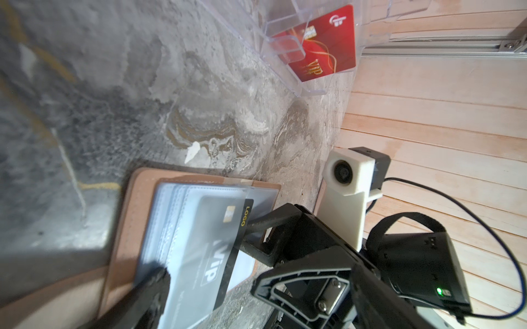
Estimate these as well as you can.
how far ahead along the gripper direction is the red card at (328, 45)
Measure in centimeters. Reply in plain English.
The approach depth from the fingertips to the red card at (328, 45) is about 10.3 centimeters.

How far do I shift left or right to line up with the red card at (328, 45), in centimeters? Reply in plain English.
The horizontal offset in the image from the tool tip to the red card at (328, 45) is 5.6 centimeters right.

